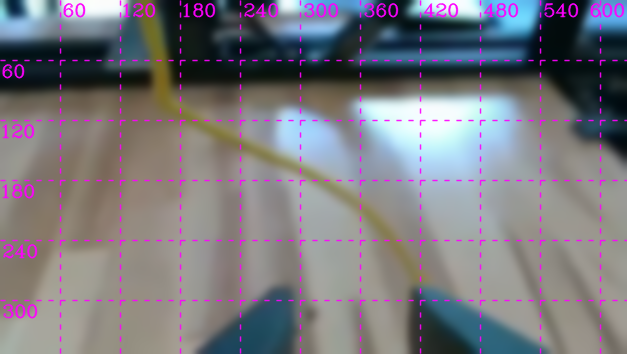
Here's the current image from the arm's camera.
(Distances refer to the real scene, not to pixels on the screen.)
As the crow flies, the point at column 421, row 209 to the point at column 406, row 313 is 102 mm.
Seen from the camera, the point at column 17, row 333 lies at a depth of 306 mm.
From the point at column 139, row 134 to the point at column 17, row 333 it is 220 mm.
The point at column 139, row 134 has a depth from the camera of 481 mm.
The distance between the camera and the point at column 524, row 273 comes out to 364 mm.
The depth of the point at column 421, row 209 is 412 mm.
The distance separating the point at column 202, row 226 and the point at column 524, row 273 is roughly 225 mm.
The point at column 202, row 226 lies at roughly 388 mm from the camera.
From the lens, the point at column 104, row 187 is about 420 mm away.
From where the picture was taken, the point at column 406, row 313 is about 332 mm away.
